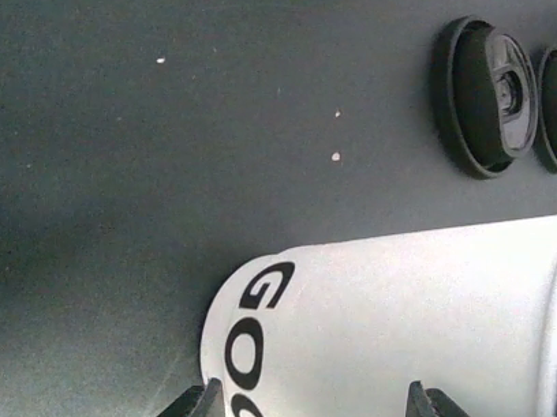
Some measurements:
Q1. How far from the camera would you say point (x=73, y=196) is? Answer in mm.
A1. 143 mm

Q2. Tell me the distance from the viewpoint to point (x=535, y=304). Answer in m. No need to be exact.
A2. 0.09 m

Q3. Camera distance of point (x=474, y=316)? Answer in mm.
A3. 94 mm

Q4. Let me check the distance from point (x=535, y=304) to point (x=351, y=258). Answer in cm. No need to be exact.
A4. 5 cm

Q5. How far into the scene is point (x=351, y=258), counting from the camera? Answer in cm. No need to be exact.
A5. 13 cm

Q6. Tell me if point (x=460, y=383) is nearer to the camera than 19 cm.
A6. Yes

